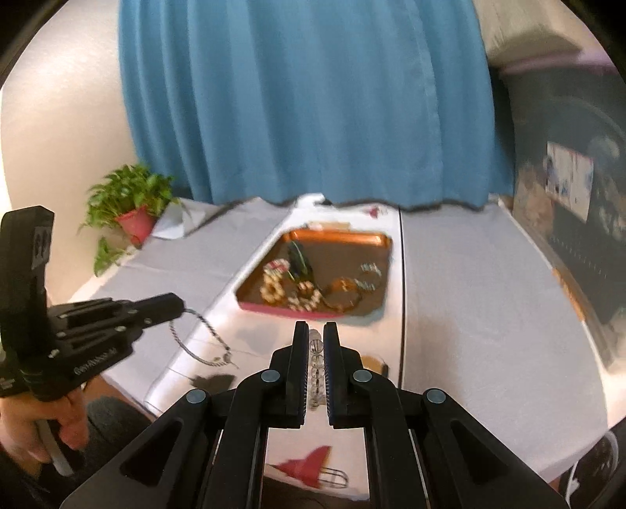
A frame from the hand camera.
Query: Looking at this photo, what's the depth of the surface at (363,448) in cm? Just the number.
Result: 18.5
Query: Looking at this photo, what's the depth of the surface at (247,314) in cm? Just the number.
Result: 37.4
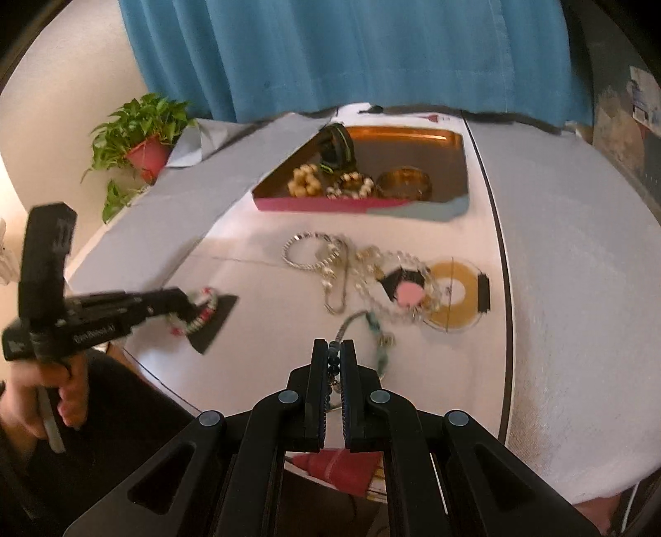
Query: Looking at this photo, what's the depth of the surface at (454,407) in cm? Just the number.
Result: 11.2
Query: Looking at this photo, what's the depth of the surface at (147,353) in cm? Just the number.
Result: 18.0
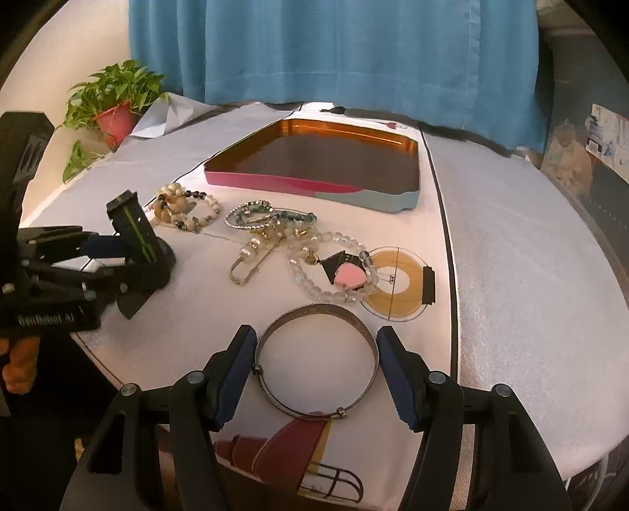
Query: Looking at this photo, what's the depth of the surface at (507,329) in cm? Just the number.
Result: 12.2
Query: Looking at this photo, what's the depth of the surface at (307,149) in cm? Just the number.
Result: 32.8
